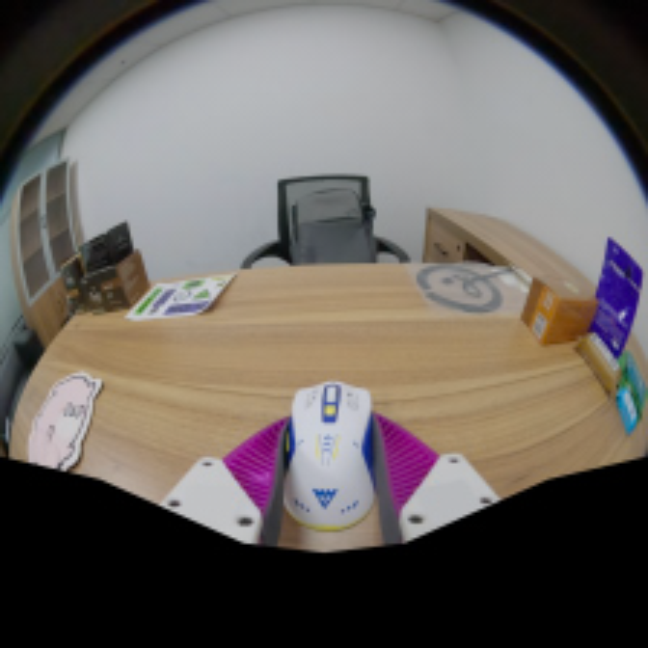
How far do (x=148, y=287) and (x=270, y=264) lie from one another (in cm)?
120.4

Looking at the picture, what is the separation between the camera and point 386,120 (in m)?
1.06

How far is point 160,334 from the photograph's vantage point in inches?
12.65

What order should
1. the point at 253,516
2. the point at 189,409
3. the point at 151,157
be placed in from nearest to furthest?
the point at 253,516, the point at 189,409, the point at 151,157

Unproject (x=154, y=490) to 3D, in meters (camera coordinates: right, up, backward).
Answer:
(-0.143, -0.141, -0.137)

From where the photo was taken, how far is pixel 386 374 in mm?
243

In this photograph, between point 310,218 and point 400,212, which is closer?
point 310,218

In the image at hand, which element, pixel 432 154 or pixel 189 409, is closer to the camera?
pixel 189 409

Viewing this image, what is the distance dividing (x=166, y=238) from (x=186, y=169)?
52.9cm

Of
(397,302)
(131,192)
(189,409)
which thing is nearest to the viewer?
(189,409)

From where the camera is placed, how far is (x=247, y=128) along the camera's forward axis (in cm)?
110.2

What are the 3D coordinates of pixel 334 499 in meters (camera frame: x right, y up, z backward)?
(0.005, -0.094, -0.112)

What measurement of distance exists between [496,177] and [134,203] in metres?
2.56

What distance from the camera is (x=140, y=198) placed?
1288 millimetres

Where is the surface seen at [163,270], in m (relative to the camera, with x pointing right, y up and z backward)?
(-1.230, 0.405, -1.620)

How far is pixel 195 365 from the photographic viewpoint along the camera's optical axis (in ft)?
0.87

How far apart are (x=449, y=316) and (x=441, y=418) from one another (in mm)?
169

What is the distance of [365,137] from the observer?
3.725 feet

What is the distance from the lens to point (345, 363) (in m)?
0.26

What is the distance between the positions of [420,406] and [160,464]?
242 mm

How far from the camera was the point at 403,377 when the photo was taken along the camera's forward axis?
239 millimetres

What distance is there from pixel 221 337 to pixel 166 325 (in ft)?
0.39

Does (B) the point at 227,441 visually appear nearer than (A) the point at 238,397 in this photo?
Yes
